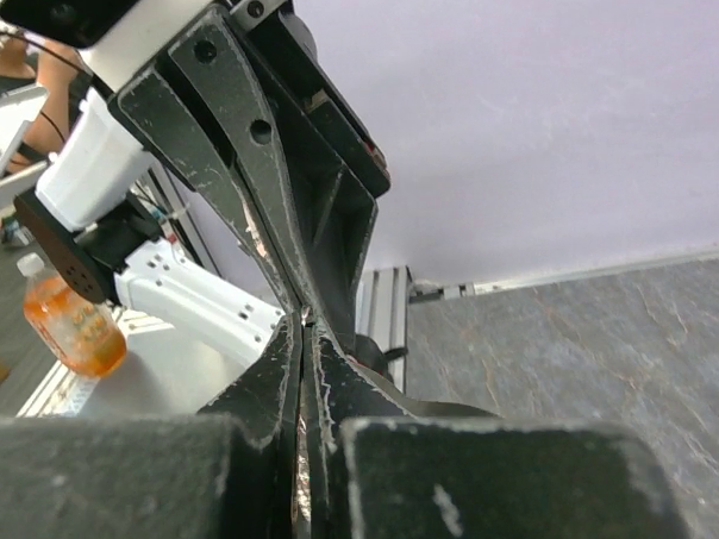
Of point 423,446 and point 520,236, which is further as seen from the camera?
point 520,236

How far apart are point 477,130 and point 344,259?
19.28 inches

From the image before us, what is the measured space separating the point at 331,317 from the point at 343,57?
0.51 metres

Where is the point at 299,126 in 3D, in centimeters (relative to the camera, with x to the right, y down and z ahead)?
(-2.4, -5.5, 19.7)

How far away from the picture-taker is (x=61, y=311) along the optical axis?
2.198ft

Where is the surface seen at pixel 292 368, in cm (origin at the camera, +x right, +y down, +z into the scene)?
(-1.4, 2.0, 10.3)

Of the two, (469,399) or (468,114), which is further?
(468,114)

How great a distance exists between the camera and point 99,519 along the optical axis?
0.03 meters

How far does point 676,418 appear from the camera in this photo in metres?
0.47

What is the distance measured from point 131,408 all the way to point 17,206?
1.109ft

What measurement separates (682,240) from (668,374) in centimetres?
26.1

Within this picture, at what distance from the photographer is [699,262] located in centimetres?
62.1

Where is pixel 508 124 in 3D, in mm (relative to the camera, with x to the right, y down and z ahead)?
(176, -173, 632)

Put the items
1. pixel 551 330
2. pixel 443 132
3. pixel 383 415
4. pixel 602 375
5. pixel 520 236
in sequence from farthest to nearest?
pixel 520 236, pixel 443 132, pixel 551 330, pixel 602 375, pixel 383 415

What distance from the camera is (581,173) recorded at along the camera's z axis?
66.0cm

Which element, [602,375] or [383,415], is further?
[602,375]

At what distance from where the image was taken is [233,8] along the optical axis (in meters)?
0.18

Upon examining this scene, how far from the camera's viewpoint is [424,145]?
0.66 meters

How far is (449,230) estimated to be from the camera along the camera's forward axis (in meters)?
0.72

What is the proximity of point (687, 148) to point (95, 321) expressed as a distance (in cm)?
79.3

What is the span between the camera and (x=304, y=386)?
9.7 centimetres

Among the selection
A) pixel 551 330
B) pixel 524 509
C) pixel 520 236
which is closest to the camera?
pixel 524 509

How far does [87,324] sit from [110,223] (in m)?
0.29
